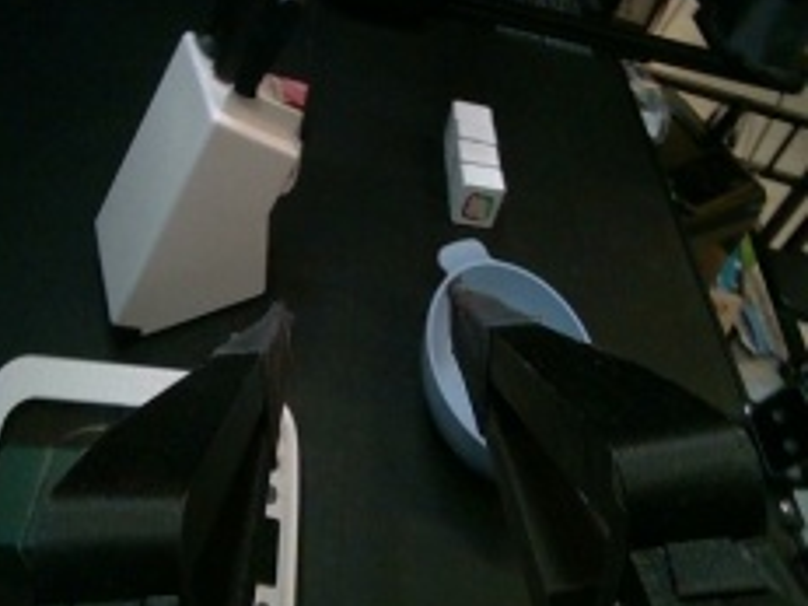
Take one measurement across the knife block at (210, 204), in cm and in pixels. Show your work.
True size ≈ 10.5 cm
Edges: (125, 165), (267, 231)
Size in the image = √((267 - 125)² + (231 - 165)²) = 157 px
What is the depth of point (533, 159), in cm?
55.5
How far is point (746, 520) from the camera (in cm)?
7.2
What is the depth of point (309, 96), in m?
0.547
